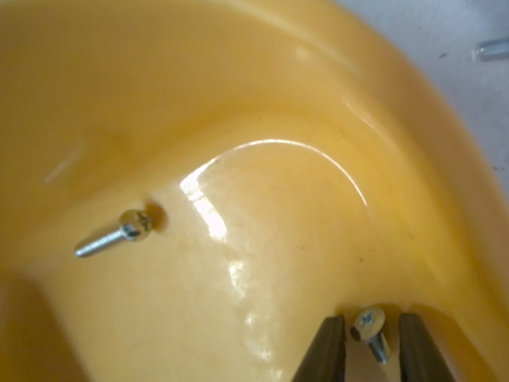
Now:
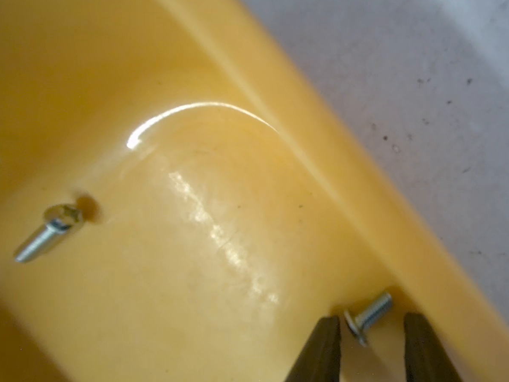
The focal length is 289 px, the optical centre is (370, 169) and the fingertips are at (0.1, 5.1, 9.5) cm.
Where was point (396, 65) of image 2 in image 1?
[476, 149]
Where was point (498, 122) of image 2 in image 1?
out of view
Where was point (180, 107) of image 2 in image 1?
[270, 140]
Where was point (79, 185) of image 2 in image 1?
[153, 194]
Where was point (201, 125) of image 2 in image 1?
[285, 163]
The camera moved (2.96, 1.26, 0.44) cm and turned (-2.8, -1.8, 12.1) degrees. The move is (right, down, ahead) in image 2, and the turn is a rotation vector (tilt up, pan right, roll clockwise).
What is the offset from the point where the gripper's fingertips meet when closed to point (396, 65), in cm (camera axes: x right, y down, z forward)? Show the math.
In image 1: (476, 149)
Lens distortion: small
Corrected for the turn = (476, 149) rotated by (2.8, 1.8, -12.1) degrees = (479, 111)
Shift in x = 479 − 396 = 83 px
Pixels from centre = 479 − 370 = 109 px
Depth = (focal length × move right − pixels from centre × move ahead) ÷ shift = (289 × 2.96 − 109 × 0.44) ÷ 83 = (855.44 − 47.96) ÷ 83 = 807.48 ÷ 83 = 9.7 cm
Right of the camera ≈ 0.9 cm
Down from the camera ≈ -3.2 cm
Offset = (right, down, depth) − fingertips = (0.9, -3.2, 9.7) − (0.1, 5.1, 9.5) = (0.8, -8.3, 0.2) cm
If I closed now, would that point be between the fingertips? no
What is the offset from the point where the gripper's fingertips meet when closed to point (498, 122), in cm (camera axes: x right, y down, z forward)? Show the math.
In image 1: out of view, so can't triangulate
Depth by eye ≈ 9.8 cm
Right of the camera = (x − centre x) × depth ÷ focal length = (498 − 370) × 9.8 ÷ 289 = 4.3 cm
Down from the camera = (y − centre y) × depth ÷ focal length = (122 − 169) × 9.8 ÷ 289 = -1.6 cm
Offset = (right, down, depth) − fingertips = (4.3, -1.6, 9.8) − (0.1, 5.1, 9.5) = (4.2, -6.7, 0.3) cm
If I closed now, would that point be between the fingertips? no
